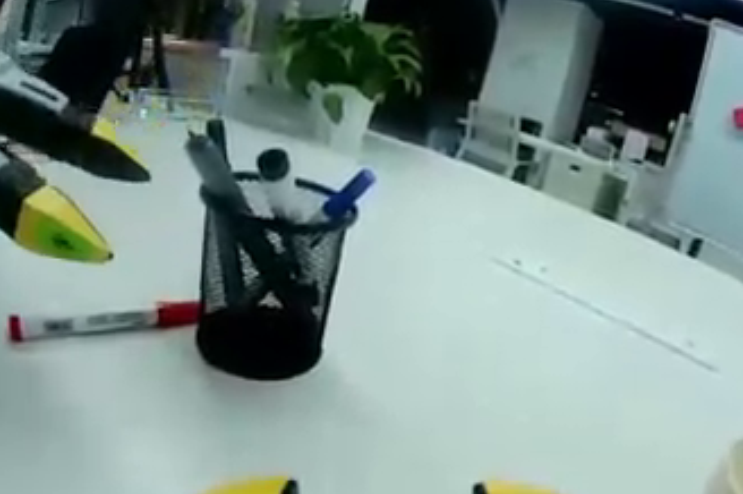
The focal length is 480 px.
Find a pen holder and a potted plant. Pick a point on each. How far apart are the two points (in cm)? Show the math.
Pen holder: pixel (270, 270), depth ≈ 23.5 cm
Potted plant: pixel (347, 62), depth ≈ 92.1 cm
Offset in the image plane ≈ 40.2 cm
Depth offset = 92.1 - 23.5 = 68.6 cm
Distance = sqrt(offset in the image plane^2 + depth offset^2) = sqrt(40.2^2 + 68.6^2) = 79.5 cm
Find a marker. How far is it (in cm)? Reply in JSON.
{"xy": [23, 327], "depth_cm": 21.6}
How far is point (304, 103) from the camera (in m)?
1.033
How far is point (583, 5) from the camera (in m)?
4.657
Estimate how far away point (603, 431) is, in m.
0.280
